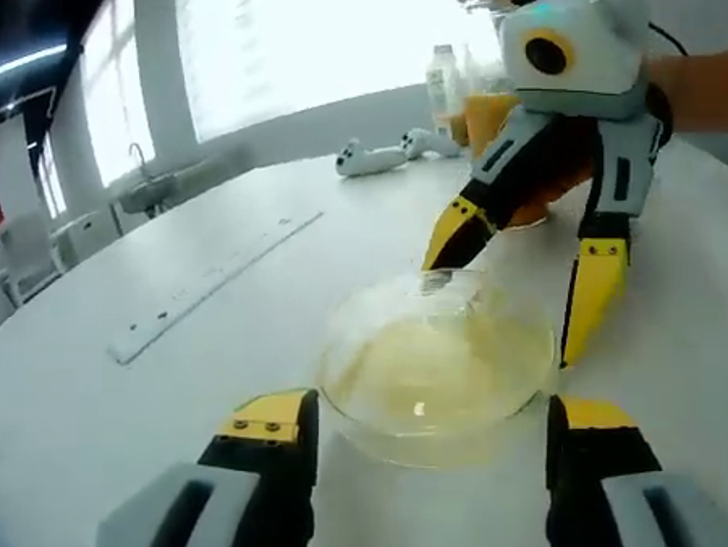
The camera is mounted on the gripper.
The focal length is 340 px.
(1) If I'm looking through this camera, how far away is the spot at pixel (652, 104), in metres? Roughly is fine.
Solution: About 0.13 metres.
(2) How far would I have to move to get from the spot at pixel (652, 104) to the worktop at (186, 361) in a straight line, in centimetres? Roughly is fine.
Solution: About 35 centimetres.
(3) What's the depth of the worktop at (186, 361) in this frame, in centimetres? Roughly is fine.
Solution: About 21 centimetres.
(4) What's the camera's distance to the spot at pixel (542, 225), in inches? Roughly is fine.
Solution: About 10 inches.
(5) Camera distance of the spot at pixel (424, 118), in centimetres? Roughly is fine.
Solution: About 116 centimetres.
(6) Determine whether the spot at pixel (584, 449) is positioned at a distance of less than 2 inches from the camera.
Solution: No.
